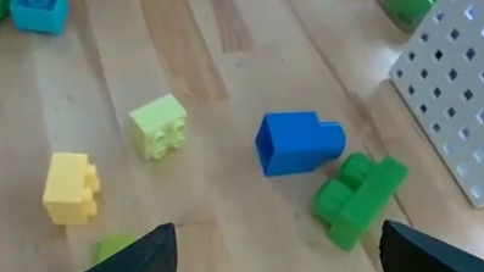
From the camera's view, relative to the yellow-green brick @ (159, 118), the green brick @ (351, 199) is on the right.
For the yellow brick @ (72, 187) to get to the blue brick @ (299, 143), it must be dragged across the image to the right.
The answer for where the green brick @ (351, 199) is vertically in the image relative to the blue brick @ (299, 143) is down.
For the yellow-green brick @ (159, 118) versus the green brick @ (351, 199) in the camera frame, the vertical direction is up.
